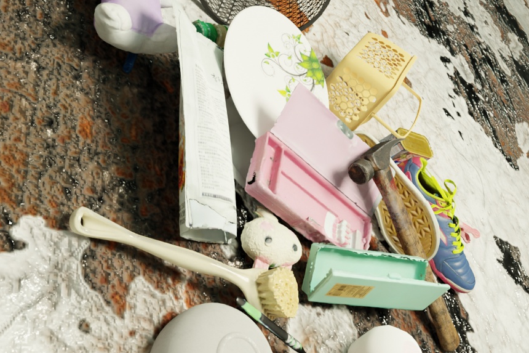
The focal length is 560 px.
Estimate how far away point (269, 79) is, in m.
0.813
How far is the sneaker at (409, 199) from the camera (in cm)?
90.7
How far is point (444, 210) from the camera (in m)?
0.898
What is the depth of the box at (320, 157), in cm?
78.6
